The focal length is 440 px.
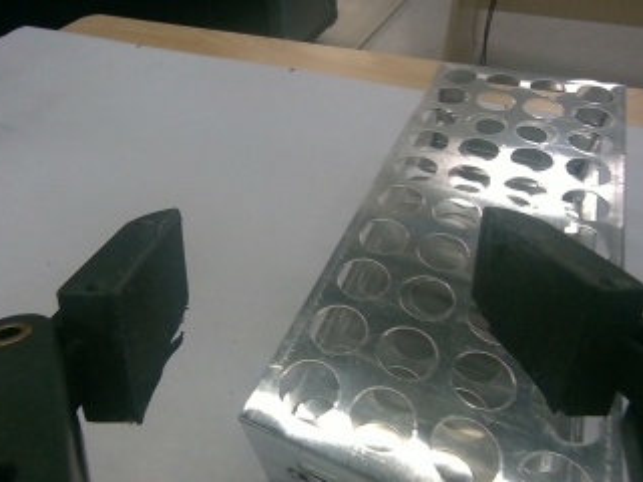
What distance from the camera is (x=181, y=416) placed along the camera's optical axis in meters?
0.20

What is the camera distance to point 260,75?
1.405 feet

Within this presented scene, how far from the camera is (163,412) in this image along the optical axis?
205mm

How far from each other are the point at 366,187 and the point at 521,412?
0.20 meters

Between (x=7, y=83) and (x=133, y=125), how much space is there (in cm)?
19.5

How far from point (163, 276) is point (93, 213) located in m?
0.26

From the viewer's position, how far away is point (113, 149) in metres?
0.35

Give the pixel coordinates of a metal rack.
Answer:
(465, 264)

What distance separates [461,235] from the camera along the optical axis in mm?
180

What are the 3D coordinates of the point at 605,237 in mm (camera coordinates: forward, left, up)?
(174, -110, 1)

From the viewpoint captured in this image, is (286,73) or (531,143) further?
(286,73)

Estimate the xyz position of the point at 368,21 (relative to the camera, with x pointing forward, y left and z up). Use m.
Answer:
(2.196, -0.235, 1.103)

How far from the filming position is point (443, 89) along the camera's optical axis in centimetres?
25.6

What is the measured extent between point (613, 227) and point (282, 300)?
0.521 feet

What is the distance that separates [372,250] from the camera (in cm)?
17.5

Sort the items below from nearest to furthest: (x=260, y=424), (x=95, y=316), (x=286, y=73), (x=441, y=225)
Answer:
(x=95, y=316)
(x=260, y=424)
(x=441, y=225)
(x=286, y=73)

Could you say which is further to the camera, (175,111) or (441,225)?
(175,111)

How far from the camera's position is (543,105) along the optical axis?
0.782 ft
